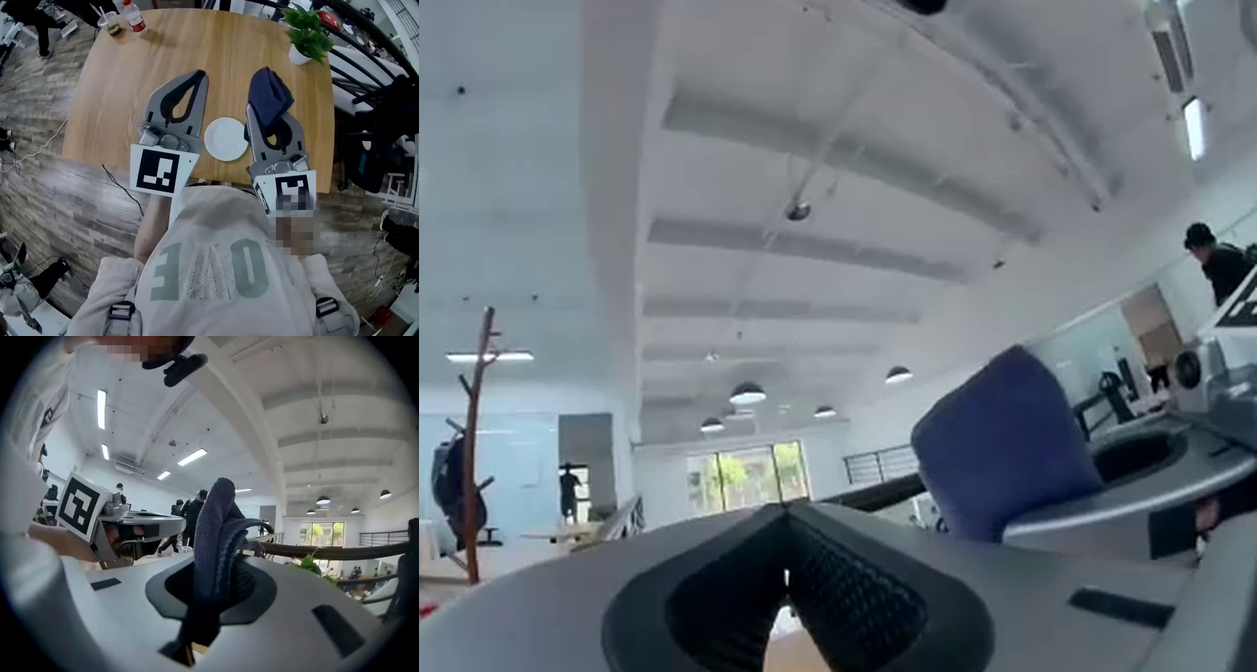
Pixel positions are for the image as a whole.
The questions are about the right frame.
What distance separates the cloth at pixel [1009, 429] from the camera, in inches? Roughly 5.1 in
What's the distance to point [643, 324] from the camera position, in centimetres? Roughly 436.8 cm
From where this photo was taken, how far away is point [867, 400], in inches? Roughly 277.7 in
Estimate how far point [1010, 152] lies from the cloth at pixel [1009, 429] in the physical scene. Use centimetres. Roughly 420.0 cm
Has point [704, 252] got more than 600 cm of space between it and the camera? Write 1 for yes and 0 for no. 0
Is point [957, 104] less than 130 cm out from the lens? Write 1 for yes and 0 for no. 0
